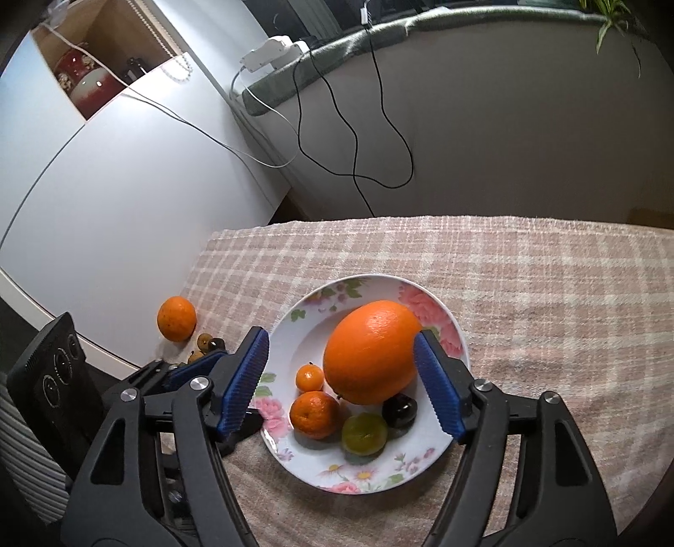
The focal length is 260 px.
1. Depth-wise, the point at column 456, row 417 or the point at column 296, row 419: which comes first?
The point at column 456, row 417.
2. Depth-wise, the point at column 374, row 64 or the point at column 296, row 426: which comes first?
The point at column 296, row 426.
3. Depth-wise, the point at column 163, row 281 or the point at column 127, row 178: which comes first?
The point at column 127, row 178.
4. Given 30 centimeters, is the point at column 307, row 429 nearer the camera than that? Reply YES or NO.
YES.
